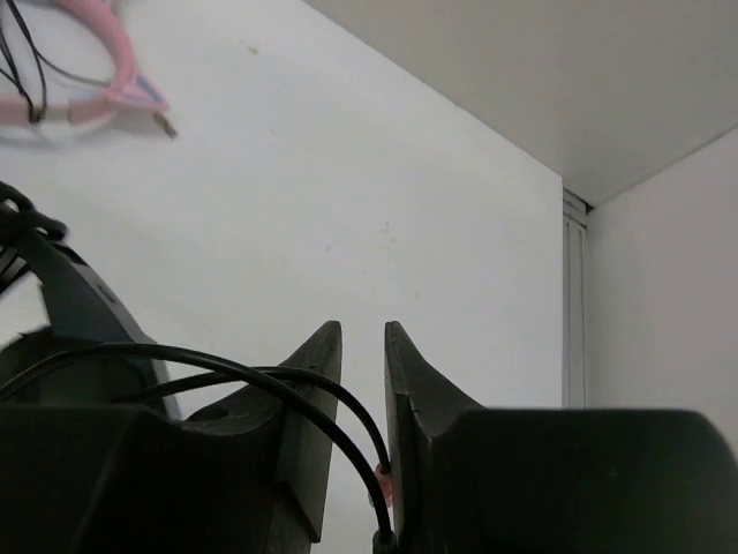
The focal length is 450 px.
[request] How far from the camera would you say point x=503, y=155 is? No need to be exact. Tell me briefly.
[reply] Roughly 724 millimeters from the viewpoint.
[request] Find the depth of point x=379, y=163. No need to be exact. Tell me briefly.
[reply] Depth: 580 millimeters.
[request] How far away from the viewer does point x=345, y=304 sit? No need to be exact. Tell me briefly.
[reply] Point x=345, y=304 sits about 473 millimeters away.
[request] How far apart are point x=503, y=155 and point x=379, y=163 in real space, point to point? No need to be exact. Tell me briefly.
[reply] It's about 250 millimeters.
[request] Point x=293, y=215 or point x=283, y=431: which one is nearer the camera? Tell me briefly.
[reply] Looks like point x=283, y=431.
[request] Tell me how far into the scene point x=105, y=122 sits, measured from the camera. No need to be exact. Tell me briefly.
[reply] That's 422 millimeters.
